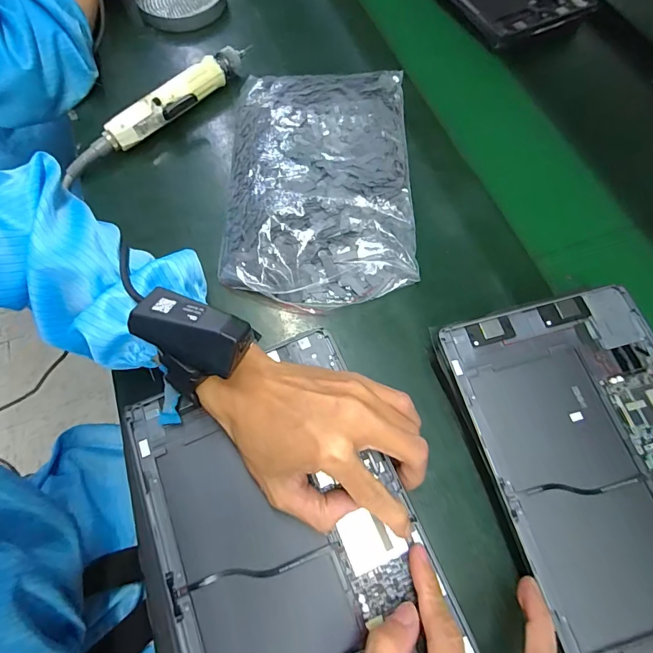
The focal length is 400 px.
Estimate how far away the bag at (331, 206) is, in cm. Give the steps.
Opposite edges: (319, 75), (319, 310)
Physical span across the view ≈ 23.9 cm
Apparent span = 310 - 75 = 235 px
Distance from the camera = focal length × physical span / apparent span = 400 × 23.9 / 235 = 40.7 cm
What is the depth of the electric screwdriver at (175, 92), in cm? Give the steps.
Opposite edges: (110, 141), (247, 49)
Physical span across the view ≈ 18.6 cm
Apparent span = √((247 - 110)² + (141 - 49)²) = 165 px
Distance from the camera = focal length × physical span / apparent span = 400 × 18.6 / 165 = 45.1 cm
